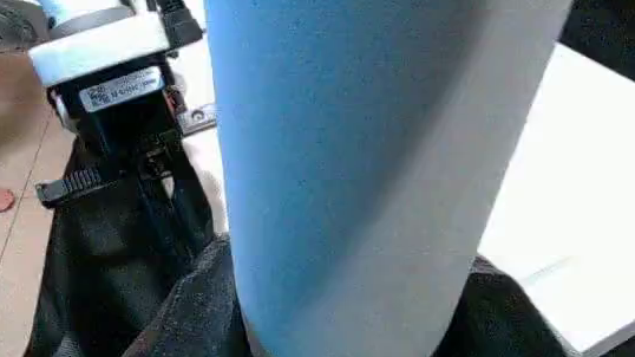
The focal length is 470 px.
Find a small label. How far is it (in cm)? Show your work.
Pixel: (109, 89)
Edges: (82, 103), (161, 76)
Size in pixels = sqrt((161 - 82)**2 + (103 - 76)**2) = 83 px
Actual size ~ 3.8 cm
Distance from the camera = focal length * actual size / size in pixels = 470 * 3.8 / 83 = 21.5 cm
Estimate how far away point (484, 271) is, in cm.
8.5
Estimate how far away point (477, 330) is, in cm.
7.6
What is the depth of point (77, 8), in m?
0.23
